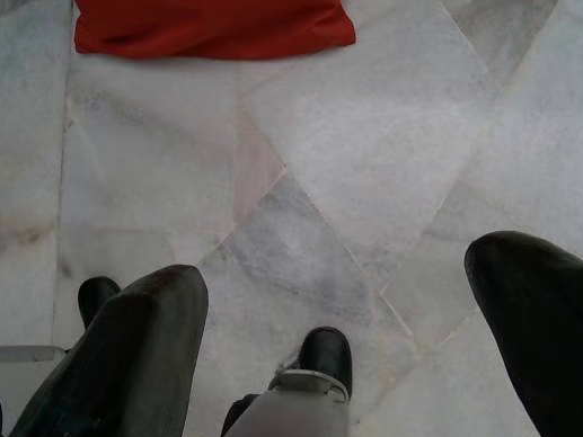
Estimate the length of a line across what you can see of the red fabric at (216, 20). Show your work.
True size ~ 36.1 cm
Edge pixels: (78, 20), (349, 20)
Size in the image = 349 - 78 = 271 px
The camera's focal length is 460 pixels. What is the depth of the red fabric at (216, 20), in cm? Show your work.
Depth = focal length * true size / size in the image = 460 * 36.1 / 271 = 61.3 cm
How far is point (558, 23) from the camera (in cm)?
58.5
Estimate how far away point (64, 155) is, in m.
0.686
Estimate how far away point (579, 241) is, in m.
0.592
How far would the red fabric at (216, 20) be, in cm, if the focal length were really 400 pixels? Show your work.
Depth = focal length * true size / size in the image = 400 * 36.1 / 271 = 53.3 cm
